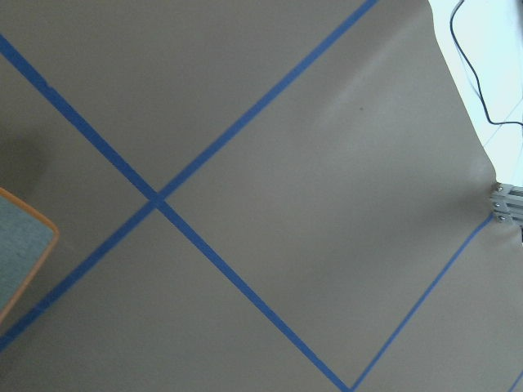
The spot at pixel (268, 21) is 0 inches above the table.
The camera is 14 inches above the table.
